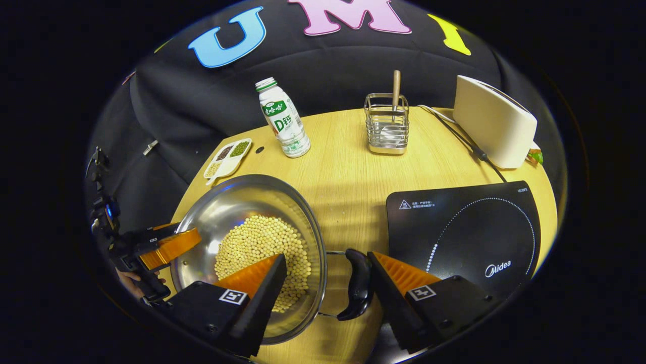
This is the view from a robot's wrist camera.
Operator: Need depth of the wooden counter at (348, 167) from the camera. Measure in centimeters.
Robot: Estimated at 29.6 centimeters.
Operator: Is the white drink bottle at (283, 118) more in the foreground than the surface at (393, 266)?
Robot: Nope.
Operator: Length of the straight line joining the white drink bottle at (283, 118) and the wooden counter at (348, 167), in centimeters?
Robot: About 16.0 centimeters.
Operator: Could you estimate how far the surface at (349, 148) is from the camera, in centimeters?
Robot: Close to 33.0 centimeters.
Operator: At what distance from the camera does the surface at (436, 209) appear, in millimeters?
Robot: It's 152 millimeters away.
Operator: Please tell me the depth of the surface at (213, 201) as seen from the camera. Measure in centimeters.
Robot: Around 23.5 centimeters.
